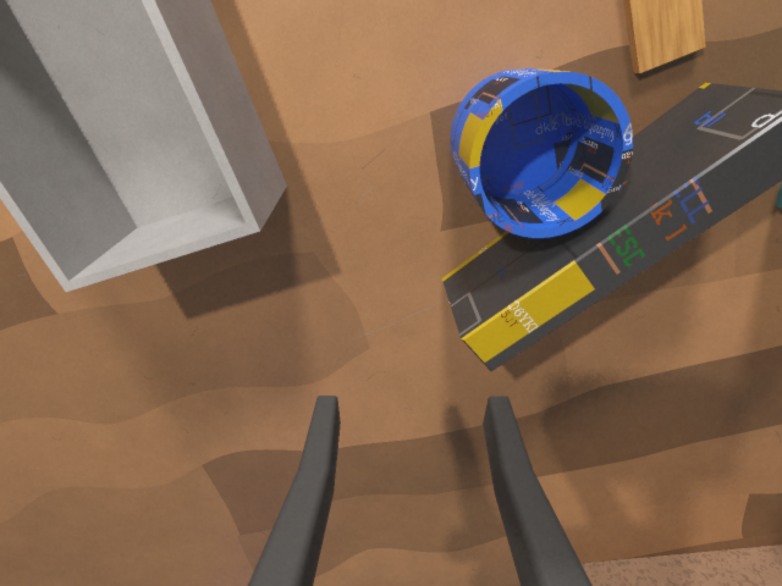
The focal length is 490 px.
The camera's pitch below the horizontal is 63°.
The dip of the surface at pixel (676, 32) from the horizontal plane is 0°.
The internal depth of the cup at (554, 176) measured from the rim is 4.2cm.
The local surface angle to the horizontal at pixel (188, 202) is 1°.
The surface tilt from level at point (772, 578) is 90°.
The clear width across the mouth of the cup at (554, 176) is 4.7cm.
